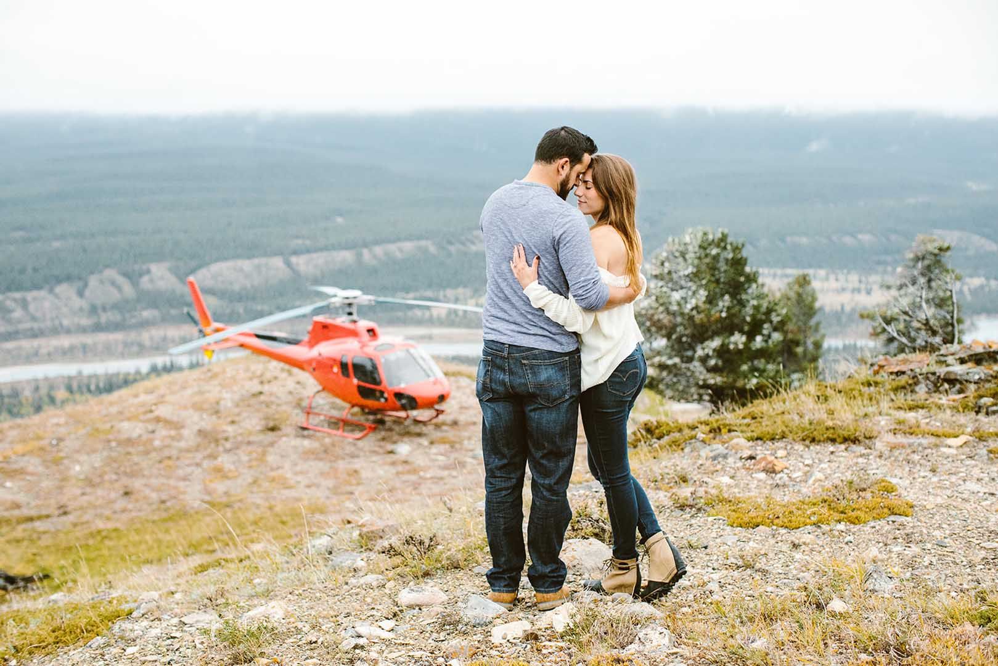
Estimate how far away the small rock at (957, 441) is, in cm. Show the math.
Edges: (945, 445), (973, 437)
Real size ~ 25.9 cm
Size in the image = sqrt((973 - 945)**2 + (445 - 437)**2) = 29 px
Focal length ~ 760 px
Distance from the camera = focal length * real size / size in the image = 760 * 25.9 / 29 = 678.8 cm
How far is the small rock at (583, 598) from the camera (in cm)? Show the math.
Edges: (568, 596), (604, 599)
Real size ~ 21.1 cm
Size in the image = sqrt((604 - 568)**2 + (599 - 596)**2) = 36 px
Distance from the camera = focal length * real size / size in the image = 760 * 21.1 / 36 = 445.4 cm
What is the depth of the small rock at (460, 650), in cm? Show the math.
Edges: (444, 649), (477, 649)
Real size ~ 17.6 cm
Size in the image = 477 - 444 = 33 px
Distance from the camera = focal length * real size / size in the image = 760 * 17.6 / 33 = 405.3 cm
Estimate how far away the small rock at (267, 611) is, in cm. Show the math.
Edges: (242, 614), (288, 612)
Real size ~ 30.5 cm
Size in the image = sqrt((288 - 242)**2 + (614 - 612)**2) = 46 px
Distance from the camera = focal length * real size / size in the image = 760 * 30.5 / 46 = 503.9 cm
